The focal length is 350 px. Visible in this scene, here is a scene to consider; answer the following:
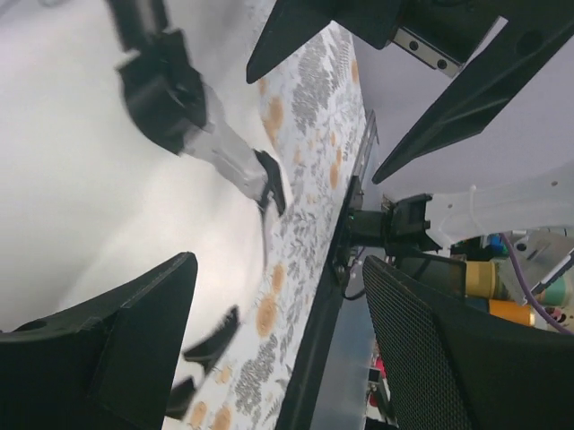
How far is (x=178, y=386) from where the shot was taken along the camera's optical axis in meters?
0.200

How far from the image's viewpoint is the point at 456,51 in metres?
0.196

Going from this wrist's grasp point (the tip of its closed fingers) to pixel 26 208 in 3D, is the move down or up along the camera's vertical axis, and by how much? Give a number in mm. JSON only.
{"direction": "up", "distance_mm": 22}

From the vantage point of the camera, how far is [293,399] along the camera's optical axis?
0.432 m

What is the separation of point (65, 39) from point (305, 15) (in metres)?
0.122

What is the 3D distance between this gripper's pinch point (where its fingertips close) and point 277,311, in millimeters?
244

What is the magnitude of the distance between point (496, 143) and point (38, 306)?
2.532 ft

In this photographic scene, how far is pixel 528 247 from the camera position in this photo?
0.976 metres

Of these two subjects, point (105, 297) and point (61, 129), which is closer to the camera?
point (105, 297)

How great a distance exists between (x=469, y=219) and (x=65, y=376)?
0.496m

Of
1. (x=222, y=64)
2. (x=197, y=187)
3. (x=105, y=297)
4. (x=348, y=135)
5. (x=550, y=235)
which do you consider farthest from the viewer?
(x=550, y=235)

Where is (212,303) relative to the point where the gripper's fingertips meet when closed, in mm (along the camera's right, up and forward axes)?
(-40, -34, 67)

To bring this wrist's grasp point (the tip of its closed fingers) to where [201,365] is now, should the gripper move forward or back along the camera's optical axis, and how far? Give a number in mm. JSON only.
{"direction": "forward", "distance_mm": 66}

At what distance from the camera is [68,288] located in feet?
0.482

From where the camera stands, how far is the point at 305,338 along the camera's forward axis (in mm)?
459

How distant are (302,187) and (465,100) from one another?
0.284 m

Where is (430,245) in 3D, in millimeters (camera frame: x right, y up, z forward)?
(222, -39, 515)

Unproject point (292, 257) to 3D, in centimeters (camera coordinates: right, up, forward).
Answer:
(1.5, -4.6, 41.1)

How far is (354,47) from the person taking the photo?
0.636 metres

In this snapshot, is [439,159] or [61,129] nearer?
[61,129]

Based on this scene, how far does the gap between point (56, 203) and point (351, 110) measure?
54.9 centimetres

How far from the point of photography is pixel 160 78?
7.26 inches

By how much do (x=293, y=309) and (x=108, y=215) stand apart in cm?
29.8

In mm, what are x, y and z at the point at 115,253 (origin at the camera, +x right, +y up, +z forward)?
(-77, -16, 164)

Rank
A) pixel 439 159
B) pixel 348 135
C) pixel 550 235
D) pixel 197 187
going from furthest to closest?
pixel 550 235
pixel 439 159
pixel 348 135
pixel 197 187

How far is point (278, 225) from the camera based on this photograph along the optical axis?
1.223 ft

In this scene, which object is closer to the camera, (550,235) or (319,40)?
(319,40)
